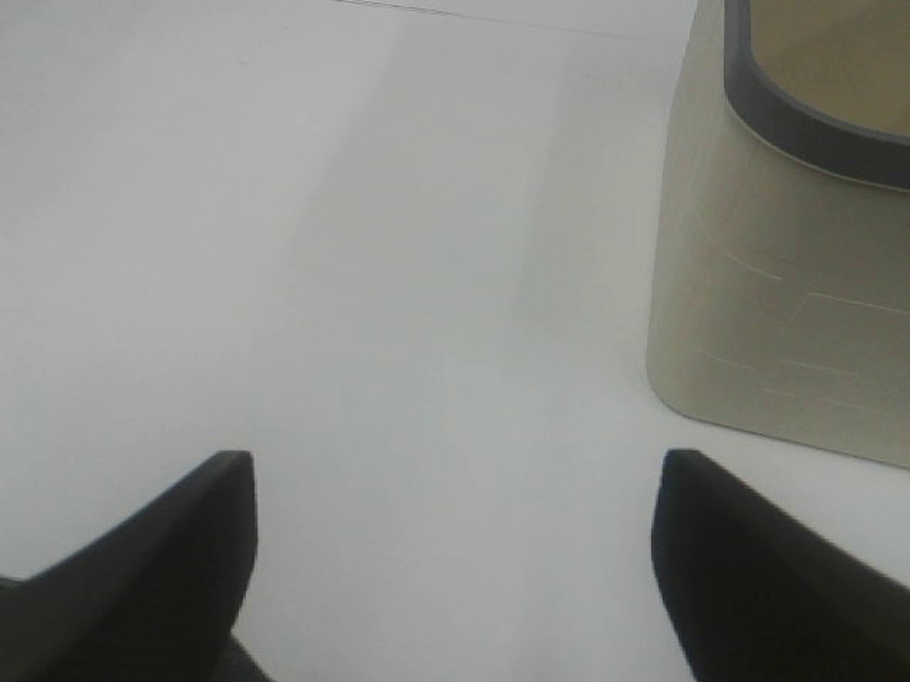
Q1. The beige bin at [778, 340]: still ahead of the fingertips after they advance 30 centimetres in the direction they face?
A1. no

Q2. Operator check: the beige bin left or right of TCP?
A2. right

